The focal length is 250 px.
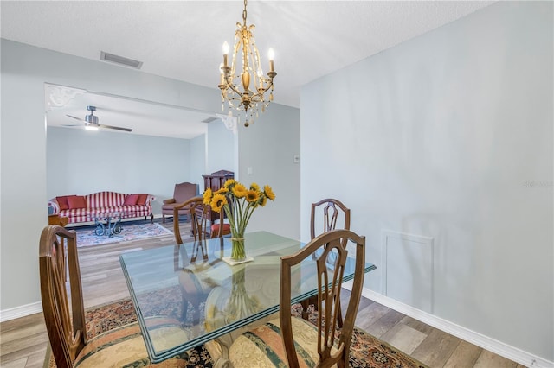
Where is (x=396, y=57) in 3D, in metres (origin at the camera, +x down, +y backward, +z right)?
(-1.10, -2.18, 1.04)

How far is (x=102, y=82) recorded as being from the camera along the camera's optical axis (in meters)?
2.48

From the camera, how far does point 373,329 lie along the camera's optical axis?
6.27ft

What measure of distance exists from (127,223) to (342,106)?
19.9 ft

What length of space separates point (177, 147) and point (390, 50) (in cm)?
656

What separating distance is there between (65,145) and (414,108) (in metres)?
7.22

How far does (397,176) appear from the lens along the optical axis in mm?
2180

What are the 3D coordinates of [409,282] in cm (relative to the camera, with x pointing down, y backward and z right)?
(83, -211, 112)

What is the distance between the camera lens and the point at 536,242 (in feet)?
4.97

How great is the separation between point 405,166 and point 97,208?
21.6ft

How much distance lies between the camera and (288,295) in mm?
825

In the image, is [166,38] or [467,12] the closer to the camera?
[467,12]

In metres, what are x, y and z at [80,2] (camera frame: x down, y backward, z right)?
(-1.19, -1.63, -1.29)

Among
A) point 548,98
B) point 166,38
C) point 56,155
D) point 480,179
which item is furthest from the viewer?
point 56,155

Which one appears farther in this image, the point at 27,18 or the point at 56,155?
the point at 56,155

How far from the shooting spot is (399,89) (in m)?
2.16

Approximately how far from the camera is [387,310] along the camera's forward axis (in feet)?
7.17

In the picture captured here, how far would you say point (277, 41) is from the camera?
210 centimetres

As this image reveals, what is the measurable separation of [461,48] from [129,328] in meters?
2.72

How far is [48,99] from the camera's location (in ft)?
7.49

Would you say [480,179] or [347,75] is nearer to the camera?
[480,179]

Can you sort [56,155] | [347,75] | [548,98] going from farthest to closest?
[56,155] → [347,75] → [548,98]

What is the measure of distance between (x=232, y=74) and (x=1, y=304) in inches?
104
